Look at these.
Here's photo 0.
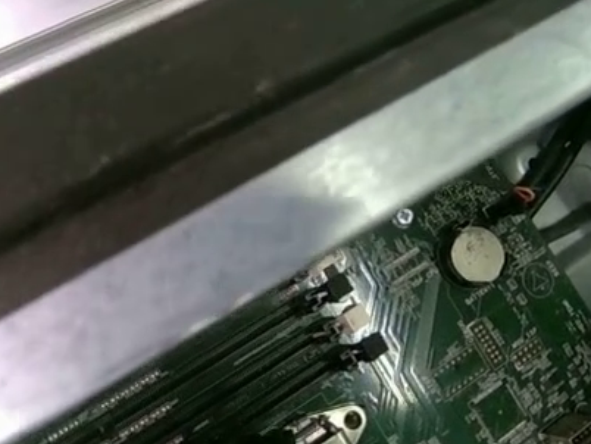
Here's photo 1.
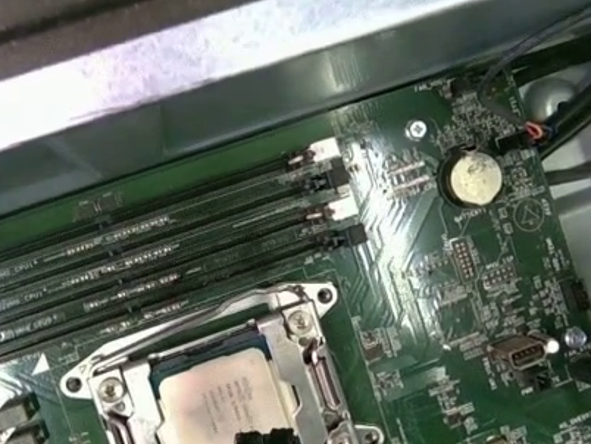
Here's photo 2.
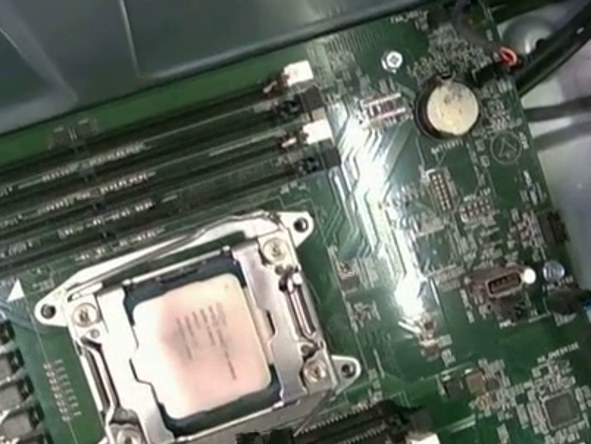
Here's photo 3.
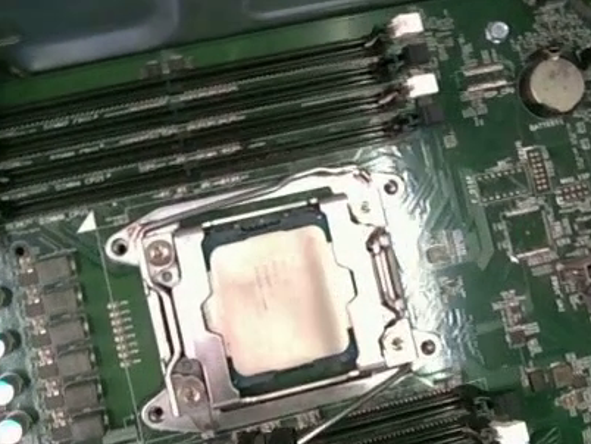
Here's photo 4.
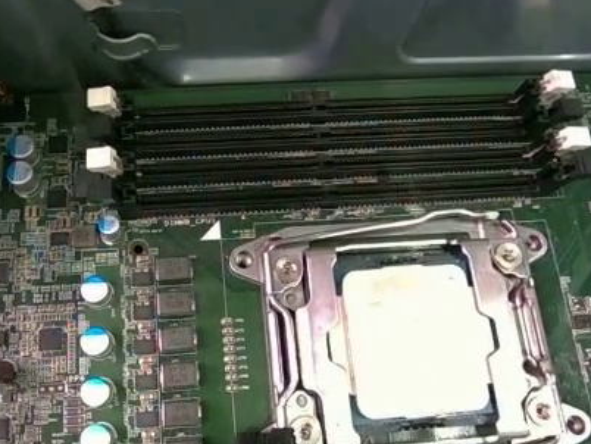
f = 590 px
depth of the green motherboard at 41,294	16.9 centimetres
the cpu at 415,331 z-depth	17.6 centimetres
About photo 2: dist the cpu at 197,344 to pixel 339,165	8.3 centimetres
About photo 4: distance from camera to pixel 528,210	20.4 centimetres
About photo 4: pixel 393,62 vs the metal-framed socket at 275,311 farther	Pixel 393,62
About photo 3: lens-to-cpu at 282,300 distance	19.0 centimetres
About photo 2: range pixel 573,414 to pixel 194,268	15.8 centimetres
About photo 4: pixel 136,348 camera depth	16.8 centimetres
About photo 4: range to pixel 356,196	19.3 centimetres
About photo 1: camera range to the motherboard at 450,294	22.7 centimetres
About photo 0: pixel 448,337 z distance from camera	20.4 centimetres
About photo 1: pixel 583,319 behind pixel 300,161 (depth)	3.2 centimetres
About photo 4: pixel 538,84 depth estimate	20.2 centimetres
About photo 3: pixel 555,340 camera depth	21.6 centimetres
